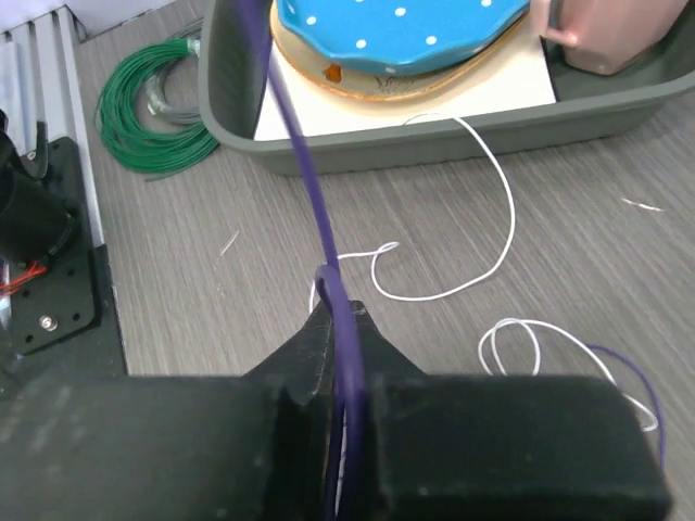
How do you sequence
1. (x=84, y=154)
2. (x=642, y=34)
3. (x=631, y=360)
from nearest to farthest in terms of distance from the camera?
(x=631, y=360) < (x=642, y=34) < (x=84, y=154)

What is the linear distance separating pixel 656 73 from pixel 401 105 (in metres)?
0.19

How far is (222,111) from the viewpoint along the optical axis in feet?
1.01

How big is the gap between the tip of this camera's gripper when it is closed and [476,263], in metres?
0.16

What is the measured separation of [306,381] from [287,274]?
0.764 feet

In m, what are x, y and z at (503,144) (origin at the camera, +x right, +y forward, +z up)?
(0.105, 0.288, 0.078)

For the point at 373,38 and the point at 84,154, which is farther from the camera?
the point at 84,154

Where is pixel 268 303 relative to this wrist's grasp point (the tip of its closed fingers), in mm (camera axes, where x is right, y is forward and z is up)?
(-54, 153, -13)

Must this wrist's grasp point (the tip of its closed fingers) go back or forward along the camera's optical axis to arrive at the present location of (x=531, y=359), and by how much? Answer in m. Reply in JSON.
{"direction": "forward", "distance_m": 0.108}

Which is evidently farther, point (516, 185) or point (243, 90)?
point (243, 90)

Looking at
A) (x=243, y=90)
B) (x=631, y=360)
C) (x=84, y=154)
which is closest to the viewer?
(x=631, y=360)

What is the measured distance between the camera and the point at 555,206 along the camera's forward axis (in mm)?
291

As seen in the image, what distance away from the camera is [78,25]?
49.5 cm

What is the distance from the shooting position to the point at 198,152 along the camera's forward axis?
0.36m

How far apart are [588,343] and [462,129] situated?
15.0 cm

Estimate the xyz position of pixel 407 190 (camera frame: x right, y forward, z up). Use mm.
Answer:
(44, 317, 52)

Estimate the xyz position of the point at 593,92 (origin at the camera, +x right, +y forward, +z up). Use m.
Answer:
(0.183, 0.314, 0.125)

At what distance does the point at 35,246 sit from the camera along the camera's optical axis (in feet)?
1.06

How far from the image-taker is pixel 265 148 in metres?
0.28

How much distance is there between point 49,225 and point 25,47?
28.7 cm

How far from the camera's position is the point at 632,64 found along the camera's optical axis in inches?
12.24

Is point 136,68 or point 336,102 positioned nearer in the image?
point 336,102

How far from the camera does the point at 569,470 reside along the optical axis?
0.03 metres

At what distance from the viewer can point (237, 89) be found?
0.35 metres

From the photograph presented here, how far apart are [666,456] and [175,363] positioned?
12.17 inches

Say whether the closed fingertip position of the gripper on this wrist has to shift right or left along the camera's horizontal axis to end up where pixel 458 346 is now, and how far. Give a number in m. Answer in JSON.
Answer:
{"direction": "right", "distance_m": 0.072}

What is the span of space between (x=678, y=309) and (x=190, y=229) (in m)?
0.34
